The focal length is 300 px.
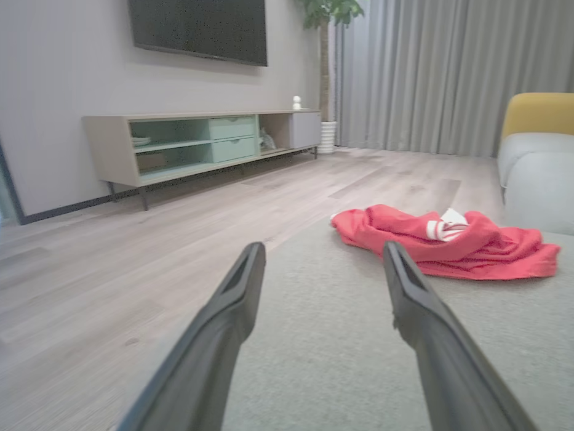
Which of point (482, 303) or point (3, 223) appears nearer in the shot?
point (482, 303)

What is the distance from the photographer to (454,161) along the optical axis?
293.7 cm

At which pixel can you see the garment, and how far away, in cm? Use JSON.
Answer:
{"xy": [451, 242], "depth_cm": 29.7}

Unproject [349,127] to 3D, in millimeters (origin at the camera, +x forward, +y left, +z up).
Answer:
(4011, -837, 1185)

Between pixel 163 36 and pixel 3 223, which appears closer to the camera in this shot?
pixel 3 223

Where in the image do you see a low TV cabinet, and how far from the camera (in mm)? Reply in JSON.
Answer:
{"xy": [199, 143], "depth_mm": 2046}

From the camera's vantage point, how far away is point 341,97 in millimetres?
3963

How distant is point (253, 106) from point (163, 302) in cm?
225.8

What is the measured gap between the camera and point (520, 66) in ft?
9.227

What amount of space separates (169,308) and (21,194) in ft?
4.146

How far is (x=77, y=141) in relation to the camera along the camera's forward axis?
179.4 centimetres

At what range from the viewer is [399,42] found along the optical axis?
11.175 feet

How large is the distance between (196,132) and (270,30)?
1429 mm

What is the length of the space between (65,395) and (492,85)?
3.969 meters

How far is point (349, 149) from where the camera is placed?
3.817m

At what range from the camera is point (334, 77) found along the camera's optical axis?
155.57 inches

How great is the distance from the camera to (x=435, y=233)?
301mm

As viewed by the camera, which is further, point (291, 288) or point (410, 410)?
point (291, 288)

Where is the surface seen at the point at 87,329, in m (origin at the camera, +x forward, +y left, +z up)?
(0.861, 0.546, -0.314)
